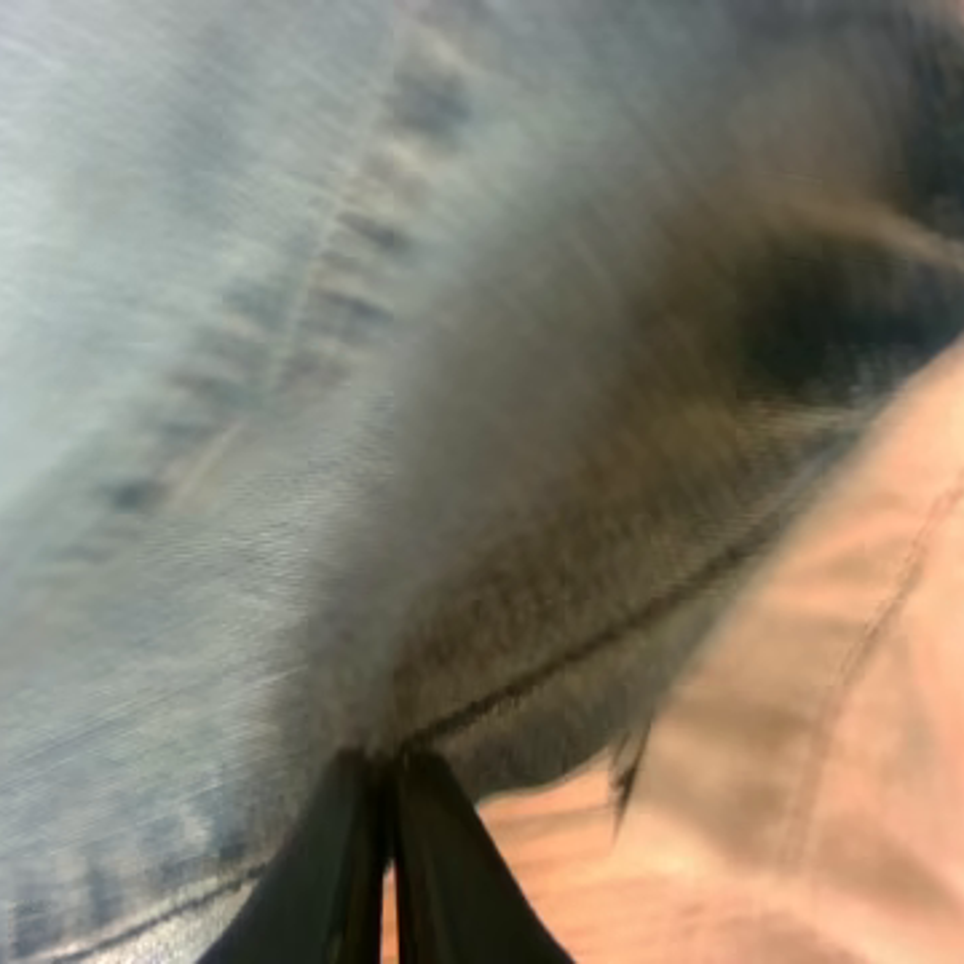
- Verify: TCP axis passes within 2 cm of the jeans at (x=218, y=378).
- No
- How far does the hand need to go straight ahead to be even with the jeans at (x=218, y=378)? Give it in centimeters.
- Looks like 8.1 cm.
